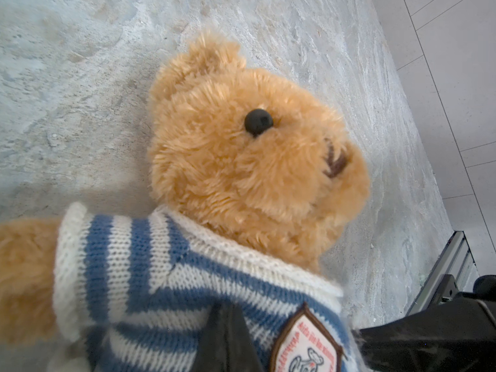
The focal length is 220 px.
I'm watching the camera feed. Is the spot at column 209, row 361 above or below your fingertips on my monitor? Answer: Below
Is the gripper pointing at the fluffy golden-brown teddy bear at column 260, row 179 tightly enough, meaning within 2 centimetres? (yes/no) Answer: No
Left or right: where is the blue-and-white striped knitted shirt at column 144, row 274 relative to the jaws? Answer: Left
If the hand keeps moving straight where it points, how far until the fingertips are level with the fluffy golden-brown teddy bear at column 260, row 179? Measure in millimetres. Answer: About 22 millimetres
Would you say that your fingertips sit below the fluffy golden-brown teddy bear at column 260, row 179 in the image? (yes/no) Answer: Yes
